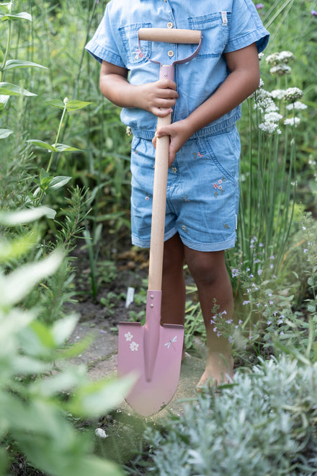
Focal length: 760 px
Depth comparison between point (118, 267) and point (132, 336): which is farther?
Point (118, 267).
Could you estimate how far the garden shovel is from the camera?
1.36 m.
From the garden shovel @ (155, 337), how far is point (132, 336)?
0.04 m.
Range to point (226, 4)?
1.33 m.
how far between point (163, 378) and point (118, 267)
0.68 m.
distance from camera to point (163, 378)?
1.34 m.
